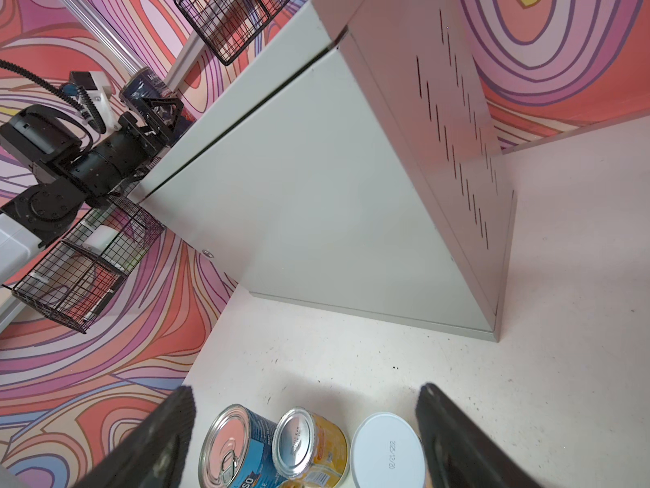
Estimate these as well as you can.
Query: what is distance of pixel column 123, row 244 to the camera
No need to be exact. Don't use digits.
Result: five hundred eleven millimetres
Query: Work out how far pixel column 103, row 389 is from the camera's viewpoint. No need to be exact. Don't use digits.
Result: five hundred ninety-six millimetres
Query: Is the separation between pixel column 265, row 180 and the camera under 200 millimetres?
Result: no
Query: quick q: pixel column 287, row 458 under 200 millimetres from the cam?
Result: no
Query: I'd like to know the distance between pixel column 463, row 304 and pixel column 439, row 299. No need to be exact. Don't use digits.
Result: twenty-three millimetres
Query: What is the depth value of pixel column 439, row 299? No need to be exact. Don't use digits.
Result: three hundred five millimetres
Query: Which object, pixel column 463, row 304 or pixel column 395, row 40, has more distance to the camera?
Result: pixel column 463, row 304
